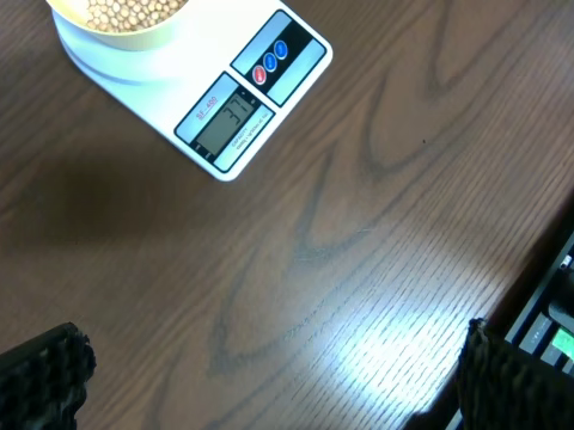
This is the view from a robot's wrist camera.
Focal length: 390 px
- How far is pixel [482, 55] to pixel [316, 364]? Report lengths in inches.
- About 12.5 inches
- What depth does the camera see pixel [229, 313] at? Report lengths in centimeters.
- About 32.2 centimeters
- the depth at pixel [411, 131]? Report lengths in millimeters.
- About 350 millimeters
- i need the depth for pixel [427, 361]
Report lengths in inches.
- About 13.0 inches
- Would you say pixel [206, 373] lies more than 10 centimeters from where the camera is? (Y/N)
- Y
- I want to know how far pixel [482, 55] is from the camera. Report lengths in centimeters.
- About 36.3 centimeters
